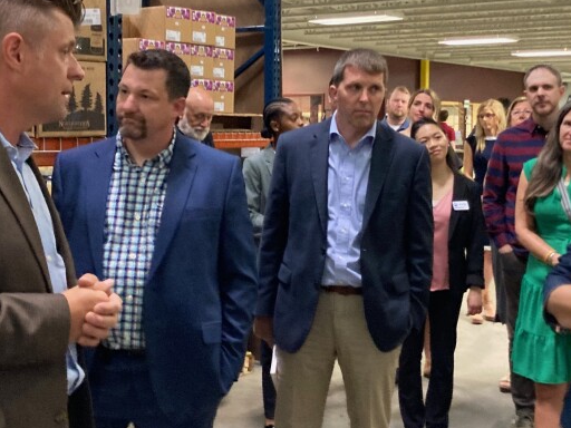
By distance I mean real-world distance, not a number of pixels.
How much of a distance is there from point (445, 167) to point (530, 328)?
4.66ft

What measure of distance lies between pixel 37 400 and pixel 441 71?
25.0 metres

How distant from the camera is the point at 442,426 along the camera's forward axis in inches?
187

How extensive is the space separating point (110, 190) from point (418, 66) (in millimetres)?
22963

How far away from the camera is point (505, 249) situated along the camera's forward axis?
4.48m

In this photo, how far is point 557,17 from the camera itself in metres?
17.4

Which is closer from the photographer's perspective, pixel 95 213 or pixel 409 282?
pixel 95 213

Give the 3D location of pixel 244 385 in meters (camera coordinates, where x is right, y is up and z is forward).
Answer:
(-0.26, -1.11, 5.84)

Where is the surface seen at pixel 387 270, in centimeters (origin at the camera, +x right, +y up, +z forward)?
(36, -20, 318)

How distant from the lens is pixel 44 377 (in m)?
1.65

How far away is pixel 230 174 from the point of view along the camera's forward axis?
8.71 ft

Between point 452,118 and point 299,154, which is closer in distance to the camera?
point 299,154

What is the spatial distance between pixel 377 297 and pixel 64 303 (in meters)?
1.69

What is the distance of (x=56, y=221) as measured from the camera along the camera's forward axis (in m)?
1.88

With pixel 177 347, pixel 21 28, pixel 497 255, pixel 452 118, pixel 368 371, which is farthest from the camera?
pixel 452 118

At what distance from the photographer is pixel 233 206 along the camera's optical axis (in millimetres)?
2643

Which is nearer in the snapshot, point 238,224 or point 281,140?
point 238,224

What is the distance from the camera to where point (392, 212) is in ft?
10.5

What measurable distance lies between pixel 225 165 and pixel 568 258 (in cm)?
101

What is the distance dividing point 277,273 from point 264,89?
230 centimetres

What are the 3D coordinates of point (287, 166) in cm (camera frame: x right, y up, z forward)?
(1, 17, 329)

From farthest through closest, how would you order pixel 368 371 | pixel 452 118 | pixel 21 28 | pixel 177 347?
pixel 452 118, pixel 368 371, pixel 177 347, pixel 21 28

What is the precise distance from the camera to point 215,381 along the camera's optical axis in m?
2.53
